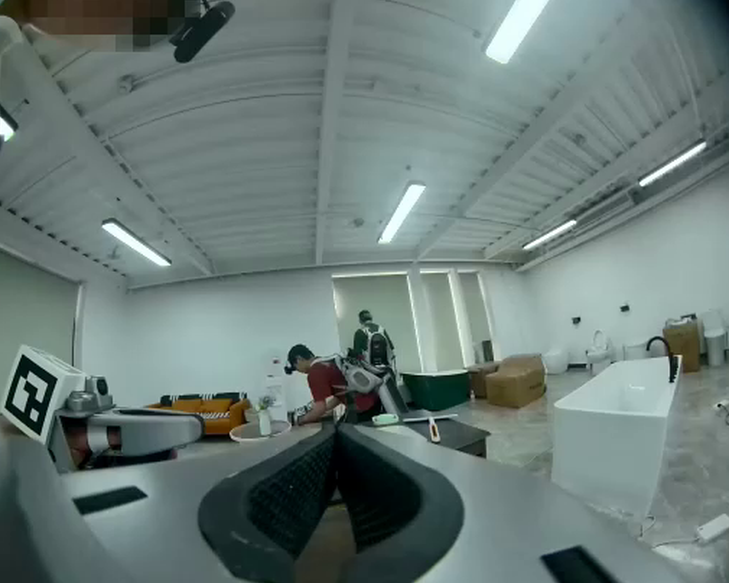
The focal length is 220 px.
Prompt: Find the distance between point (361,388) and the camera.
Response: Roughly 1407 mm.

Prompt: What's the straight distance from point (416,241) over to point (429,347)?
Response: Estimated: 2025 mm.

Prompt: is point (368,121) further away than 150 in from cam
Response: No

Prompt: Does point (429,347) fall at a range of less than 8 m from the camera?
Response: Yes

